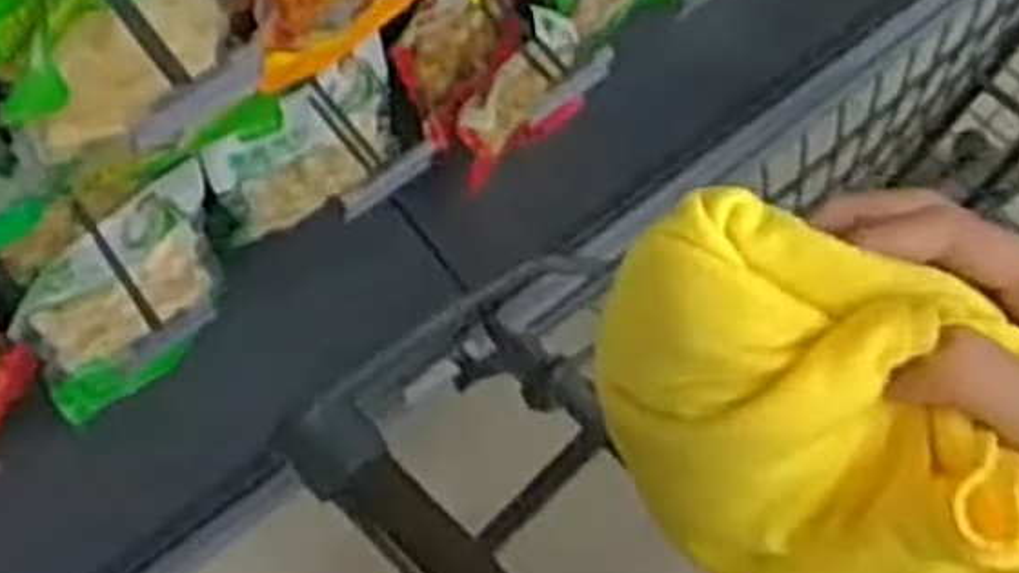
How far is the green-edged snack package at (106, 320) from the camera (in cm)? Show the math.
Edges: (12, 332), (205, 190)
True size: about 19.1 cm
Apparent size = sqrt((205 - 12)^2 + (332 - 190)^2) = 240 px
Focal length: about 1450 px
Depth = focal length * true size / apparent size = 1450 * 19.1 / 240 = 115.4 cm
